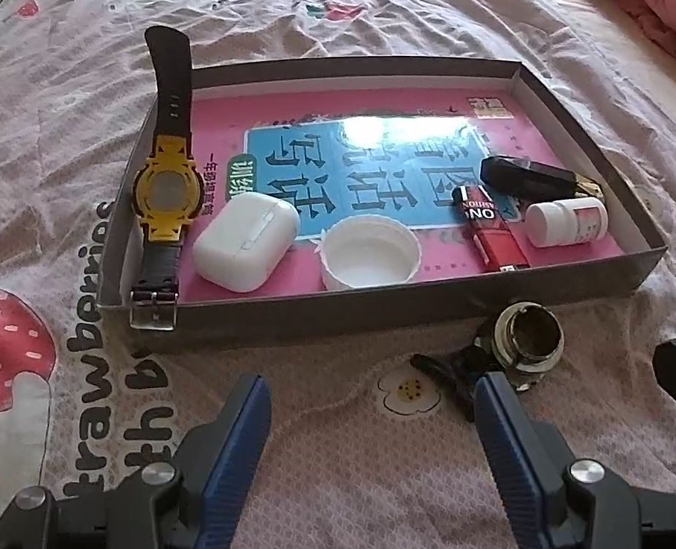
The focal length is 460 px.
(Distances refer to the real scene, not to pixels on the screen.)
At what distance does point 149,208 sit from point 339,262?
4.48 inches

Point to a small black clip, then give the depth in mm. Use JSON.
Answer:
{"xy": [444, 370], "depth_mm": 212}

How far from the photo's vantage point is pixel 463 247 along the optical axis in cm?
25.5

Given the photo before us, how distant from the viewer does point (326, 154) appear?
30.4 cm

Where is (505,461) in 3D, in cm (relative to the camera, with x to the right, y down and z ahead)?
(3.6, 4.1, 9.0)

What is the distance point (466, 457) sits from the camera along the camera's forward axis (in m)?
0.194

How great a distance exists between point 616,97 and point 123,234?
1.465 ft

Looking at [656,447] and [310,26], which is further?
[310,26]

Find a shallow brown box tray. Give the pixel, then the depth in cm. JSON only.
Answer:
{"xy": [568, 125], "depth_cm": 30.6}

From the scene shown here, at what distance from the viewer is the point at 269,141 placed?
1.032 ft

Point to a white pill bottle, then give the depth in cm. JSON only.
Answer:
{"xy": [567, 221], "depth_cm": 23.8}

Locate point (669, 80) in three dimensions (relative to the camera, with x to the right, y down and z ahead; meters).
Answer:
(0.474, -0.282, 0.488)

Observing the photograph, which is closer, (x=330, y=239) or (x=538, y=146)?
(x=330, y=239)

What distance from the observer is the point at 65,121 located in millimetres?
327

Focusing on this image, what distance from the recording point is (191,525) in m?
0.070

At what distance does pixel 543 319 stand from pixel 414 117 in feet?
0.666

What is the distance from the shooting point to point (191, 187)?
25.1cm

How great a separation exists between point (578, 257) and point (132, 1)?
609mm

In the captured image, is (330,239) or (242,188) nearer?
(330,239)

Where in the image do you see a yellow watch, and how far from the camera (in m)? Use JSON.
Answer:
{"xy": [166, 191], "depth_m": 0.247}

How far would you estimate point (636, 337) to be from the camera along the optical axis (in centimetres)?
22.6

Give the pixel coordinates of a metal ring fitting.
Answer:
[525,340]

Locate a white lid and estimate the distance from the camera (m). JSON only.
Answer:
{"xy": [372, 255], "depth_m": 0.234}
